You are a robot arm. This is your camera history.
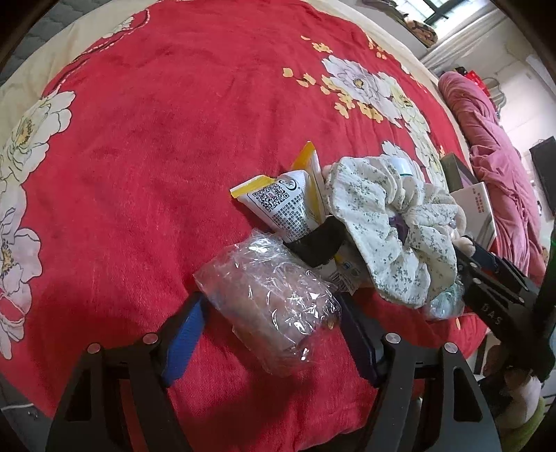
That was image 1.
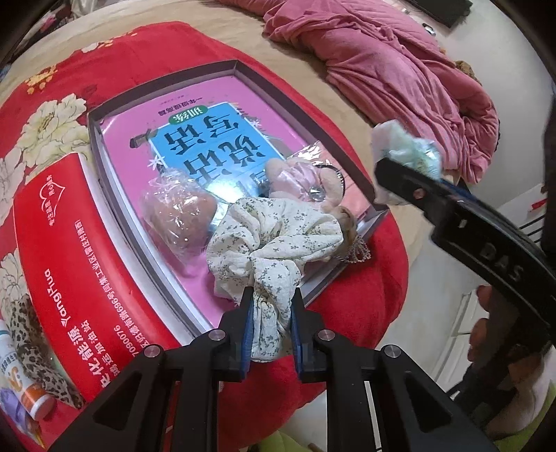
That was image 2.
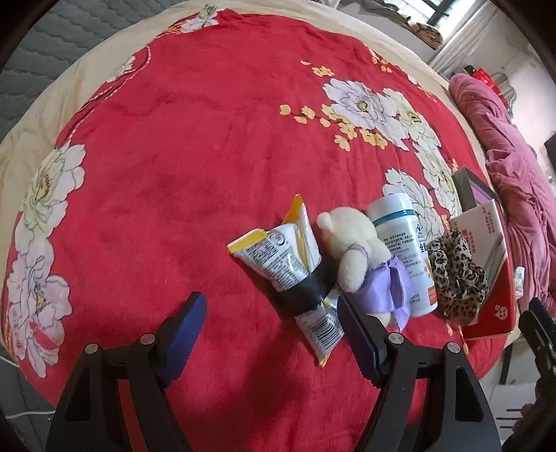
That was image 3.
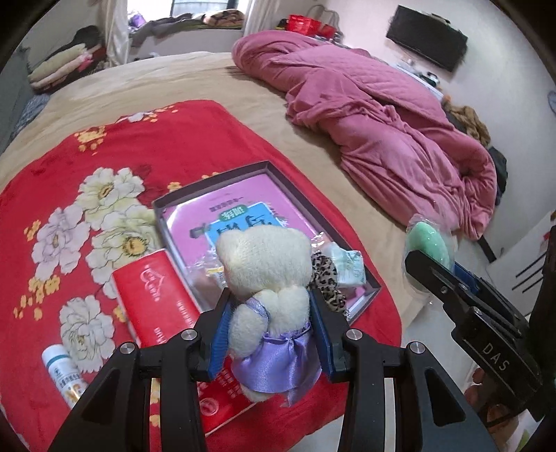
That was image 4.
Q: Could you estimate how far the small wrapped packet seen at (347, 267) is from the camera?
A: About 26.5 centimetres.
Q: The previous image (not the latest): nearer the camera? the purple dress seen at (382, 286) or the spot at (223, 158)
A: The purple dress seen at (382, 286).
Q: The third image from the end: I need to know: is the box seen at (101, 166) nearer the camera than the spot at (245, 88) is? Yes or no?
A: Yes.
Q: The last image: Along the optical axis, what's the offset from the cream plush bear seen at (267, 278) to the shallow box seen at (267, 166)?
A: About 29.7 centimetres.
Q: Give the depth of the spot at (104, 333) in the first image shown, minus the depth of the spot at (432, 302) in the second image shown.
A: -87.1 centimetres.
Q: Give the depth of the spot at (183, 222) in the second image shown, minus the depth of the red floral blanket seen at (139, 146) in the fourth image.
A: -24.4 centimetres.
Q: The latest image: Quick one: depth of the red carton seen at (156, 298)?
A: About 17.4 centimetres.
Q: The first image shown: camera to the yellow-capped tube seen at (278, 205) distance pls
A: About 11.8 centimetres.
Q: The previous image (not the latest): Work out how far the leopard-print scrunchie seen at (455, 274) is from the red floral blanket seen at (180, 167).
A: About 28.2 centimetres.
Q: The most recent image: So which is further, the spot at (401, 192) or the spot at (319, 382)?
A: The spot at (401, 192).
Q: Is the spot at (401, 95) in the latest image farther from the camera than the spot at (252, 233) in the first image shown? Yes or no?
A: Yes.
